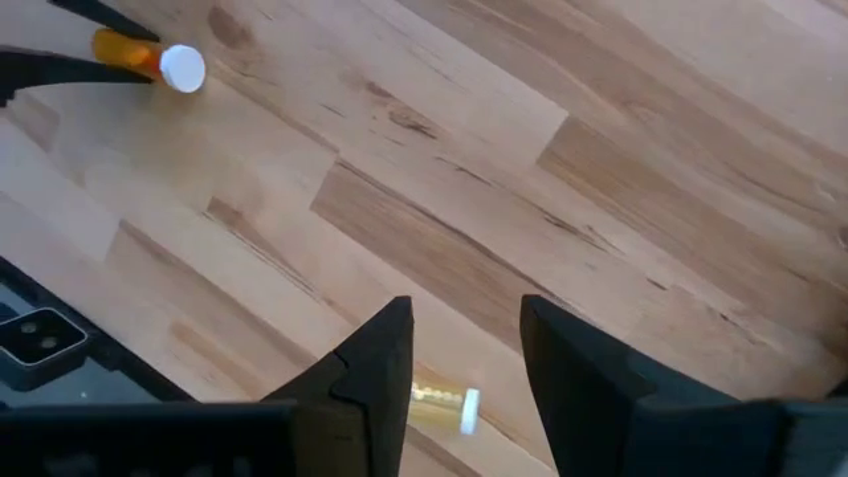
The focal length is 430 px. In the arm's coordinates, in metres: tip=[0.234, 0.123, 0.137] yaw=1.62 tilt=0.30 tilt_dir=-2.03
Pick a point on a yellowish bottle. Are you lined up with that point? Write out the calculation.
Yellowish bottle: pixel (443, 403)
Where the gripper would land: (517, 220)
Gap right in the image ≈ -0.041 m
Gap up in the image ≈ -0.123 m
Image right, in the arm's axes = (cos(yaw), sin(yaw)) = (cos(1.62), sin(1.62)) = (-0.049, 0.999)
Image up, in the arm's axes = (-sin(yaw), cos(yaw)) = (-0.999, -0.049)
Move = gap right × image right + gap up × image up = -0.041 × (-0.049, 0.999) + (-0.123) × (-0.999, -0.049) = (0.125, -0.035) m
Target = tip + move = (0.234, 0.123) + (0.125, -0.035) = (0.359, 0.088) m
Length of the move = √(0.125² + (-0.035)²) = 0.130 m
Lined up (within 0.02 m)? 0.130 ≥ 0.02, so no
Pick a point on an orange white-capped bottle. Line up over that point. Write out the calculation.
Orange white-capped bottle: pixel (172, 64)
Where the gripper would land: (517, 220)
Gap right in the image ≈ -0.203 m
Gap up in the image ≈ 0.088 m
Image right, in the arm's axes = (cos(yaw), sin(yaw)) = (cos(1.62), sin(1.62)) = (-0.049, 0.999)
Image up, in the arm's axes = (-sin(yaw), cos(yaw)) = (-0.999, -0.049)
Move = gap right × image right + gap up × image up = -0.203 × (-0.049, 0.999) + 0.088 × (-0.999, -0.049) = (-0.078, -0.207) m
Target = tip + move = (0.234, 0.123) + (-0.078, -0.207) = (0.156, -0.084) m
Length of the move = √((-0.078)² + (-0.207)²) = 0.221 m
Lined up before the move (within 0.02 m)? 0.221 ≥ 0.02, so no
